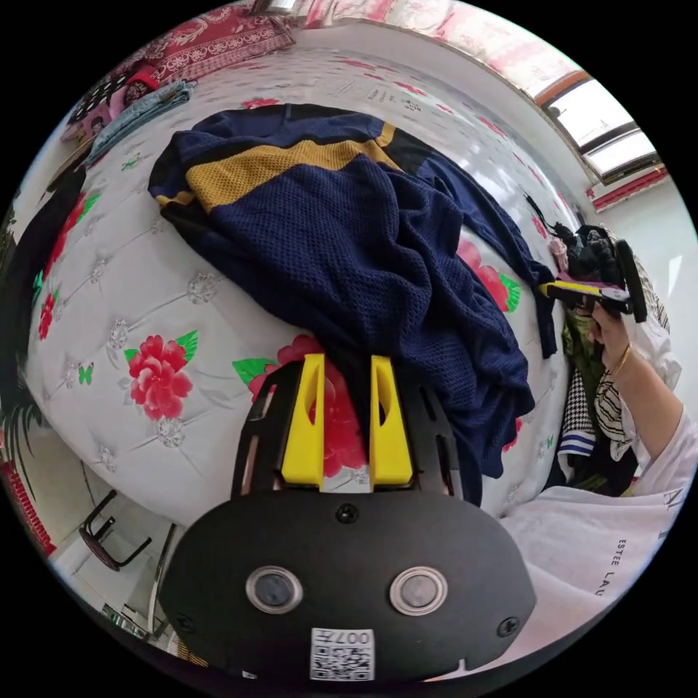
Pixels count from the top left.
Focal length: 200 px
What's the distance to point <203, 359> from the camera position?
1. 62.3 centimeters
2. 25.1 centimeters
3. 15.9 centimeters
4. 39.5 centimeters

3

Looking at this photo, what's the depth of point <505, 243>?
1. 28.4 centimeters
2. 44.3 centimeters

1

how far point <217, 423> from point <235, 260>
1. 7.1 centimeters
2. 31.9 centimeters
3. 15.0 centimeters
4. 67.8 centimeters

3

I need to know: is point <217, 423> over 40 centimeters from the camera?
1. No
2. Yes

1

